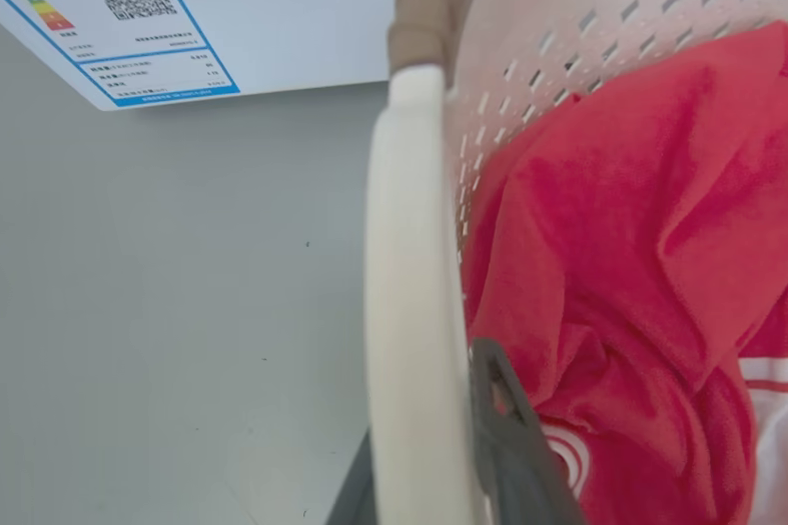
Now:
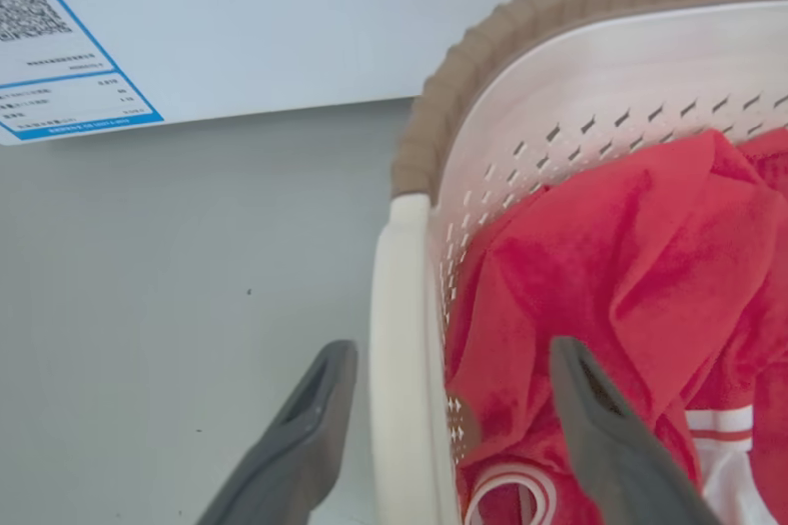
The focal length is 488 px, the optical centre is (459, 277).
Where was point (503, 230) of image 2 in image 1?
[526, 149]
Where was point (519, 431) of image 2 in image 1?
[547, 388]
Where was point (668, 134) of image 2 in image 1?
[722, 25]
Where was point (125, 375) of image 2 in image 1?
[102, 332]
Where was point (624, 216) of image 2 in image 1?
[674, 127]
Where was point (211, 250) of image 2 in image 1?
[188, 190]
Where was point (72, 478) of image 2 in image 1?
[53, 445]
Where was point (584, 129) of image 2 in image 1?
[624, 14]
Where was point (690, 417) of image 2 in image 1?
[744, 366]
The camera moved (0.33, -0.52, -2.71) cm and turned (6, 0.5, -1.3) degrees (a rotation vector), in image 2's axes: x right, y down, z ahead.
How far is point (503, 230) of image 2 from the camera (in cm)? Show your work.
In image 1: (526, 149)
Lens distortion: small
Without the rotation = (526, 149) rotated by (-6, -0.5, 1.3) degrees = (523, 204)
Parallax in y = 204 - 230 = -26 px
Pixels from centre = 204 - 277 = -73 px
Depth = (focal length × move down - pixels from centre × move ahead) / parallax = (488 × (-0.52) - (-73) × (-2.71)) / (-26) = (-253.76 - 197.83) / (-26) = -451.59 / (-26) = 17.4 cm
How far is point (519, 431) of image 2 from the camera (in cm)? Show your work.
In image 1: (547, 388)
Lens distortion: small
Without the rotation = (547, 388) rotated by (-6, -0.5, 1.3) degrees = (542, 445)
Parallax in x = 542 - 519 = 23 px
Pixels from centre = 542 - 459 = 83 px
Depth = (focal length × move right - pixels from centre × move ahead) / parallax = (488 × 0.33 - 83 × (-2.71)) / 23 = (161.04 - (-224.93)) / 23 = 385.97 / 23 = 16.8 cm
